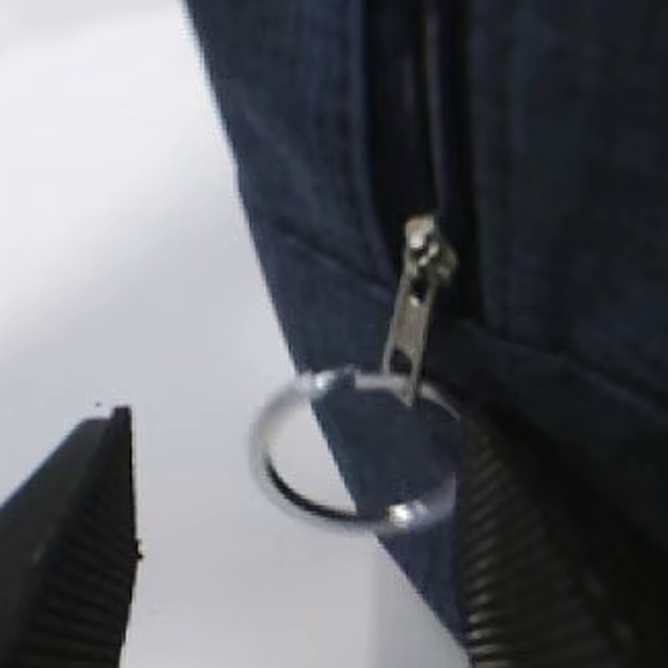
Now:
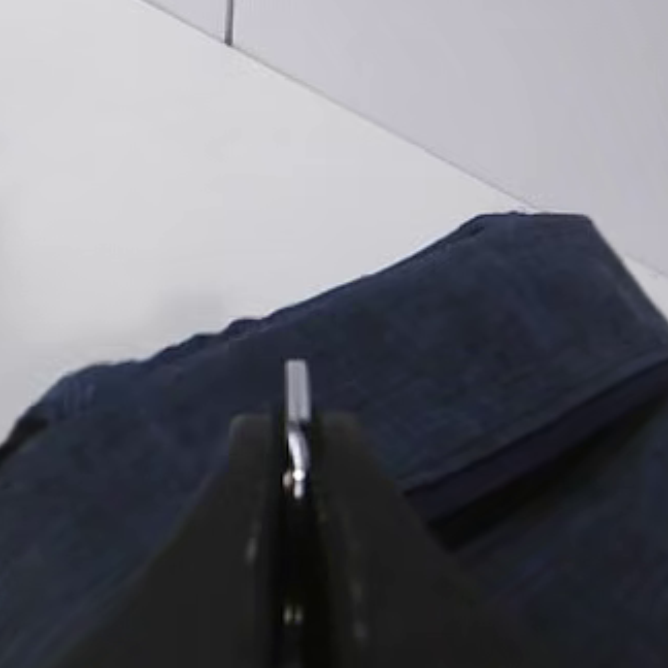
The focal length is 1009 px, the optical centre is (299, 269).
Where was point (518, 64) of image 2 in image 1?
out of view
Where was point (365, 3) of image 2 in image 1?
out of view
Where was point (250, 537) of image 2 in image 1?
on the gripper
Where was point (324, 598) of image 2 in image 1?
on the gripper
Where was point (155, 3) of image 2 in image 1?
out of view
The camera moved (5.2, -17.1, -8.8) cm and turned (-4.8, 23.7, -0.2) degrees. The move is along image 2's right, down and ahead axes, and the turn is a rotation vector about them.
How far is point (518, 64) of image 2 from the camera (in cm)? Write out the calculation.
Match in image 1: out of view, so can't triangulate
Depth by eye ≈ 51.3 cm
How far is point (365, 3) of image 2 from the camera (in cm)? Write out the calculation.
Match in image 1: out of view, so can't triangulate
Depth by eye ≈ 55.3 cm
